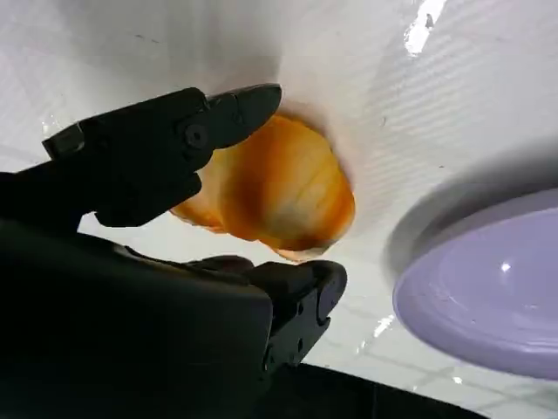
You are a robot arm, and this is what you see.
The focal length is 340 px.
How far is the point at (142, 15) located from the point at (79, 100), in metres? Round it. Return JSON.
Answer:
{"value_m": 0.07}
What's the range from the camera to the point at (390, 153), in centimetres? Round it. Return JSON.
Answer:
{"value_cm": 16}
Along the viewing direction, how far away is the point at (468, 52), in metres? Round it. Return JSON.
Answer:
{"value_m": 0.12}
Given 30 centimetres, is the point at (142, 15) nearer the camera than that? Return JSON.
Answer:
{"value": true}
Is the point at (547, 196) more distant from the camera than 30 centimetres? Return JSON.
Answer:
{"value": false}
